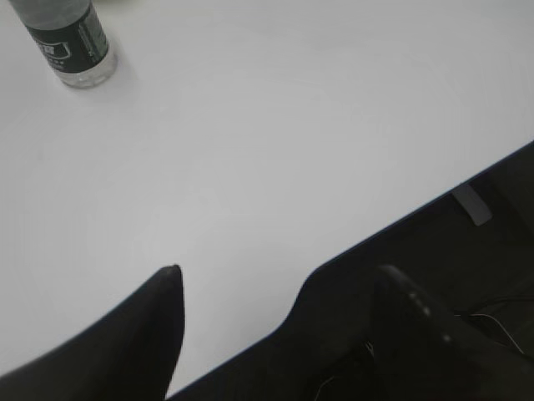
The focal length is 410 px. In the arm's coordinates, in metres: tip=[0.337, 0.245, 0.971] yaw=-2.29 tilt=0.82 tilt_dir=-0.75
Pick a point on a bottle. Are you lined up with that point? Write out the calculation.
Bottle: at (65, 28)
Spot straight below the gripper: (257, 375)
Error right in the picture ~ -0.163 m
Error up in the picture ~ 0.238 m
Picture right, in the arm's axes = (cos(yaw), sin(yaw)) = (cos(-2.29), sin(-2.29)) = (-0.659, -0.752)
Picture up, in the arm's axes = (-sin(yaw), cos(yaw)) = (0.752, -0.659)
Move = error right * picture right + error up * picture up = -0.163 * (-0.659, -0.752) + 0.238 * (0.752, -0.659) = (0.286, -0.034) m
New position = tip + move = (0.337, 0.245) + (0.286, -0.034) = (0.623, 0.211) m
Distance to move = sqrt(0.286**2 + (-0.034)**2) = 0.288 m
Lined up (within 0.02 m)? 0.288 >= 0.02, so no
